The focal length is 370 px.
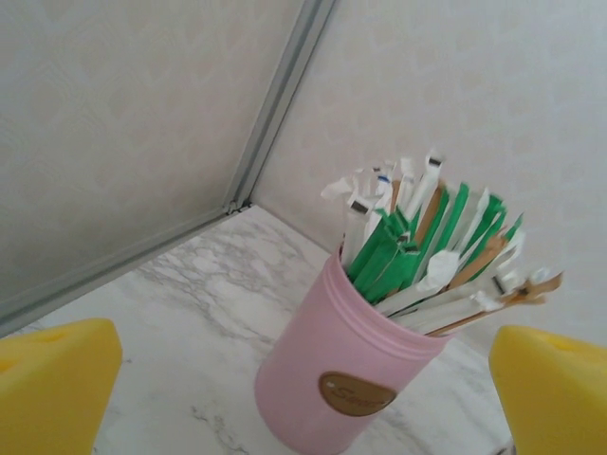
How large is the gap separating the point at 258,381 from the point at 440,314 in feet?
0.61

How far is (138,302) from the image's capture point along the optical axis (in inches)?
13.77

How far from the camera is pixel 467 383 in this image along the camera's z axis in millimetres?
461

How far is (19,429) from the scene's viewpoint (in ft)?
0.21

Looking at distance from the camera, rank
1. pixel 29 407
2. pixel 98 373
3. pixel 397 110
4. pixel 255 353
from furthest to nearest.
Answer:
pixel 397 110 → pixel 255 353 → pixel 98 373 → pixel 29 407

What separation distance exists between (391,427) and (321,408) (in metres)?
0.13

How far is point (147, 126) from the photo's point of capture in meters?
0.37

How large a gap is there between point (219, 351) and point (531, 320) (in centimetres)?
43.2

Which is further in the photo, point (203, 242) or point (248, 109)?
point (248, 109)

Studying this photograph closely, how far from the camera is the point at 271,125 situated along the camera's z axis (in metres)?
0.57

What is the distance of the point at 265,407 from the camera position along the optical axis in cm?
30.7

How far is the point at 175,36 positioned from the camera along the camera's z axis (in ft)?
1.08

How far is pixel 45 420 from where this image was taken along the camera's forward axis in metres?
0.07

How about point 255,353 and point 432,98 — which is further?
point 432,98

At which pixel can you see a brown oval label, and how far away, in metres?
(358,392), 0.254 metres

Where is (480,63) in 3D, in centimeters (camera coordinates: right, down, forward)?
(21.5, -19.7, 44.4)

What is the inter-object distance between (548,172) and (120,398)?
0.51m

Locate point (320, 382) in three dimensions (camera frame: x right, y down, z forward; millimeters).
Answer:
(13, 111, 262)
